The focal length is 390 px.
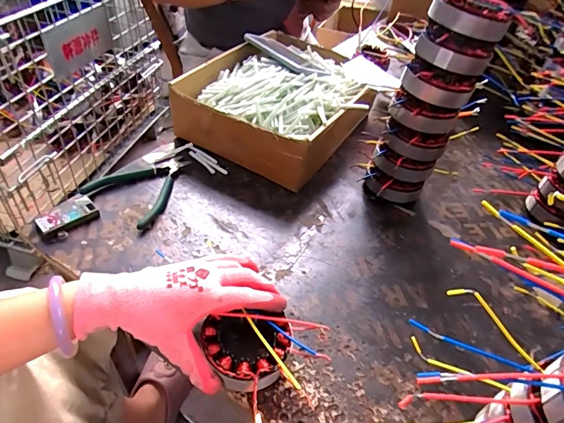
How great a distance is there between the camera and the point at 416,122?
533 mm

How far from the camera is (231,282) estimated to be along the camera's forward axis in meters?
0.366

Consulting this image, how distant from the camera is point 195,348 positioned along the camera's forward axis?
34.6 centimetres

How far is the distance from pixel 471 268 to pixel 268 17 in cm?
79.1

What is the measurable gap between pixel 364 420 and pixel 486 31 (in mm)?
426

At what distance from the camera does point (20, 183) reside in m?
0.910

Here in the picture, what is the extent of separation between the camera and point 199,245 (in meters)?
0.485

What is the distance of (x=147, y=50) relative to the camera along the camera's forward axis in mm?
1340

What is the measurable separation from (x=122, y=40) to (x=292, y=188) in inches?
39.37

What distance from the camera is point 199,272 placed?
0.361m

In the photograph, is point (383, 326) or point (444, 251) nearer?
point (383, 326)

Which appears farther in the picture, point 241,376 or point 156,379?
point 156,379

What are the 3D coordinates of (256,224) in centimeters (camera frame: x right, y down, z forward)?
(-3.4, 1.7, 52.3)

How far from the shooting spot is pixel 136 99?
1352 mm

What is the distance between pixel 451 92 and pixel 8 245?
1.079 m

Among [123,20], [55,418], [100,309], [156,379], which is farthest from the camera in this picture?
[123,20]

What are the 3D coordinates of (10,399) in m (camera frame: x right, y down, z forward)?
(-0.240, 0.166, 0.345)

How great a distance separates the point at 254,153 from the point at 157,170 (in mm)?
143

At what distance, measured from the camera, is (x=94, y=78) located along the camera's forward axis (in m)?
1.336

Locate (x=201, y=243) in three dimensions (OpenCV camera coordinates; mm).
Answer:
(-100, 40, 486)

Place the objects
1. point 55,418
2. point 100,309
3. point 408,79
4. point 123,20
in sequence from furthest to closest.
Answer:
point 123,20, point 408,79, point 55,418, point 100,309

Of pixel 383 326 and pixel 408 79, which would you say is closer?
pixel 383 326

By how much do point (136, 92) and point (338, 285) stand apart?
3.795ft
